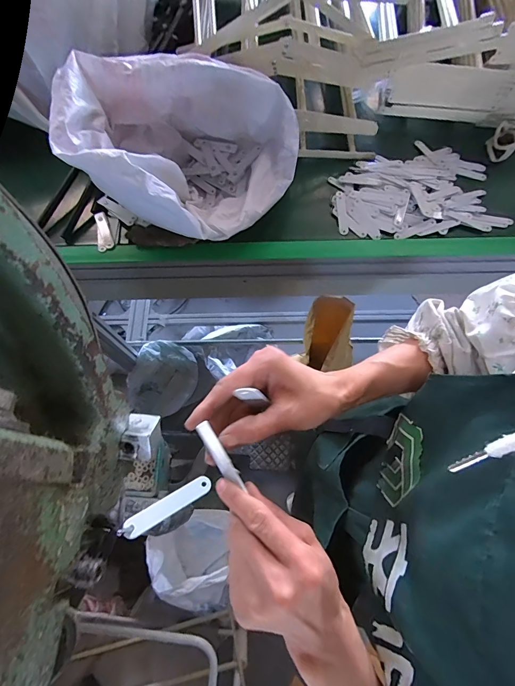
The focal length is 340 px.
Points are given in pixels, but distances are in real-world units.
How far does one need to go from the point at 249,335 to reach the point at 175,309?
1.064 feet

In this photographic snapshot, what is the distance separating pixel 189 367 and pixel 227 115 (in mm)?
929

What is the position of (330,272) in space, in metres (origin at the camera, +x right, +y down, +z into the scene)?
(0.153, -0.148, 0.711)

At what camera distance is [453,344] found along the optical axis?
0.322 m

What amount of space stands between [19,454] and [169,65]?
2.129 feet

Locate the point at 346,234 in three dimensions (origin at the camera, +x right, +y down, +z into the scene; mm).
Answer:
(180, -221, 688)

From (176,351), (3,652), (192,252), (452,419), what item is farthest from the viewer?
(176,351)

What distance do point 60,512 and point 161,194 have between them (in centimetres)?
49.5

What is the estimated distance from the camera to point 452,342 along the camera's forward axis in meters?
0.323

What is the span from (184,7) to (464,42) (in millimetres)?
609

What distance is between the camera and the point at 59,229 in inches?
27.75

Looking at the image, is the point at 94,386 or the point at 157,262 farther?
the point at 157,262

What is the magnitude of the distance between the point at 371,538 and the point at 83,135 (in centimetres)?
65.4

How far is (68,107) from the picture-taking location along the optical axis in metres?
0.499

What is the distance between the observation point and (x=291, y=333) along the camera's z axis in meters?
1.398

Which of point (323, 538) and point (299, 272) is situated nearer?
point (323, 538)

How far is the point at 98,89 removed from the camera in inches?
22.44

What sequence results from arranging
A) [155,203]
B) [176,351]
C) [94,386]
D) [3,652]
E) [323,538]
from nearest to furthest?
1. [3,652]
2. [94,386]
3. [323,538]
4. [155,203]
5. [176,351]

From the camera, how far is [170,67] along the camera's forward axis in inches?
21.39

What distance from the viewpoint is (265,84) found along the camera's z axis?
0.603 m

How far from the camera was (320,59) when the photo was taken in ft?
2.247

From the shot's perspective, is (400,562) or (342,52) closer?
(400,562)

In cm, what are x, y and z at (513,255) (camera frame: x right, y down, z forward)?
(49.7, -17.0, 65.6)
